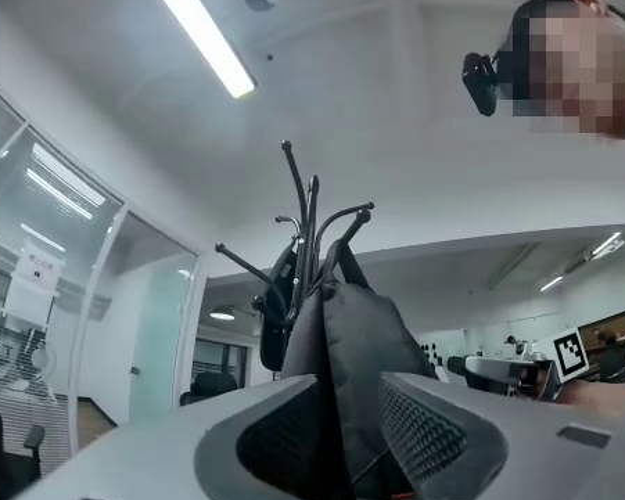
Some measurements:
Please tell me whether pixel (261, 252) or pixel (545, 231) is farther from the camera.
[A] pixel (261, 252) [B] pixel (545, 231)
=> A
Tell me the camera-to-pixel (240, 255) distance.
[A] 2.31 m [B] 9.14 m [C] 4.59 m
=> A
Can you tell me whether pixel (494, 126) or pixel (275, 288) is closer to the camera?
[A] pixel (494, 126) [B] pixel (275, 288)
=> B
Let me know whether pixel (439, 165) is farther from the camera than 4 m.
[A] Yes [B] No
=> B
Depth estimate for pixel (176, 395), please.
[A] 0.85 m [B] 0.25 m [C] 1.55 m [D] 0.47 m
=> C
